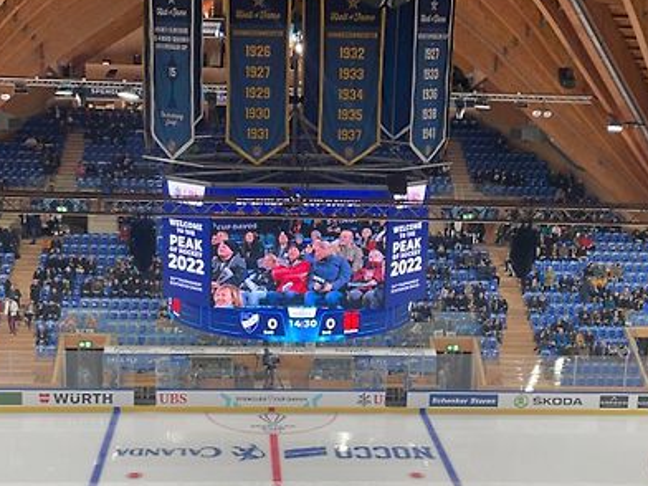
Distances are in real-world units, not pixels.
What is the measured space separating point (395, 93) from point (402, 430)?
7.76 metres

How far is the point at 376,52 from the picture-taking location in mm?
15968

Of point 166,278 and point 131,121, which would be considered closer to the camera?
point 166,278

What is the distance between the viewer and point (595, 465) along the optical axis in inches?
745

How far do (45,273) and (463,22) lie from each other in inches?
523

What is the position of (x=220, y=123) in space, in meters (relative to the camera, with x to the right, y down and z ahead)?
(-2.41, -2.78, 22.96)

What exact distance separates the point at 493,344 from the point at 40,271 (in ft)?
41.7

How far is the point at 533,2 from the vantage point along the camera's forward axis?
18.0 meters

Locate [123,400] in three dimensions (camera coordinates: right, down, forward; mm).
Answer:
(-4507, 3540, 21678)

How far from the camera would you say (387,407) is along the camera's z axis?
2213cm

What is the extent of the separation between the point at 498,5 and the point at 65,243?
15957 millimetres

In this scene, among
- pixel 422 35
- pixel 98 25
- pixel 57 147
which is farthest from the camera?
pixel 57 147

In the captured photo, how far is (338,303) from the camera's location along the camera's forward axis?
1990 cm

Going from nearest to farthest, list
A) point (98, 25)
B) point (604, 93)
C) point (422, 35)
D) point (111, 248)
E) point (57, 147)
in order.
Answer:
point (422, 35) < point (604, 93) < point (98, 25) < point (111, 248) < point (57, 147)

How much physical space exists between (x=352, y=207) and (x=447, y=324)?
6073 millimetres

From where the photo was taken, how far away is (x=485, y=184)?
33868 mm

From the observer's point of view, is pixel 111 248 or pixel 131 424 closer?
pixel 131 424

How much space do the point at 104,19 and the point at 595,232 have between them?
17022 mm

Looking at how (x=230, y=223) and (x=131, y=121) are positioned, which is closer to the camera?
(x=230, y=223)

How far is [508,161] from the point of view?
35.5 metres

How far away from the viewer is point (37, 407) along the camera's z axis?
21488mm

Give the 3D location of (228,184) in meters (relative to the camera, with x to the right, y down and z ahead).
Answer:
(-1.83, -1.12, 18.91)

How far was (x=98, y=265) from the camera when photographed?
28.4 meters
